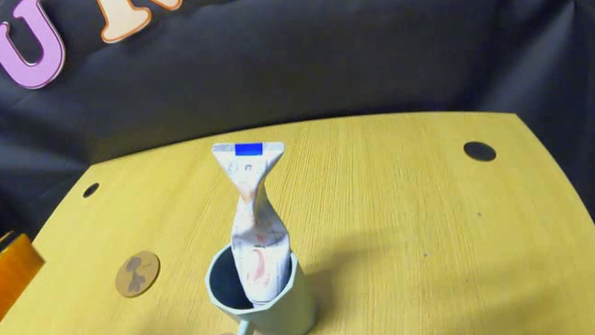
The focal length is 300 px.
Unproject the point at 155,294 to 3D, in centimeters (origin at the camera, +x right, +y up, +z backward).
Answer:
(-19.0, -18.3, -32.7)

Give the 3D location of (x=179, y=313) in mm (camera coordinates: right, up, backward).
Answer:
(-144, -194, -297)

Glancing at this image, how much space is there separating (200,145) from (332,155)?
12.76 inches

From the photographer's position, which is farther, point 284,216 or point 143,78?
point 143,78

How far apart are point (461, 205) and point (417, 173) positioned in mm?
91

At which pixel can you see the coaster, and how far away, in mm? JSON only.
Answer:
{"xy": [137, 272], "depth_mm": 363}

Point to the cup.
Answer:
(262, 306)

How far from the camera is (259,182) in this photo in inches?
7.84

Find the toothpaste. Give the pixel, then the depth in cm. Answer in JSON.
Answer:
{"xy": [257, 233], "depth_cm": 21.5}

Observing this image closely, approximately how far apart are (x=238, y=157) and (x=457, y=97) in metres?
0.530

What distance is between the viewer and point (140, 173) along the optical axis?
0.635m

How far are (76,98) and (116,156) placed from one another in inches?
8.75

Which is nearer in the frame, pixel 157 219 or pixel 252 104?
pixel 157 219

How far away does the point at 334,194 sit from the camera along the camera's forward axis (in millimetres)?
420

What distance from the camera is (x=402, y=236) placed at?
0.329 m

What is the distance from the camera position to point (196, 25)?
47.2 centimetres

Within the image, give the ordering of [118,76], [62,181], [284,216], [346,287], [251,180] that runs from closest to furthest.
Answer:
[251,180] < [346,287] < [284,216] < [118,76] < [62,181]

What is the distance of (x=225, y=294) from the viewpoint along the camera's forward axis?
0.231 meters

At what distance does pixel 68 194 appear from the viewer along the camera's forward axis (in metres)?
0.669

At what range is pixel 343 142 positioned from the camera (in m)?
0.532
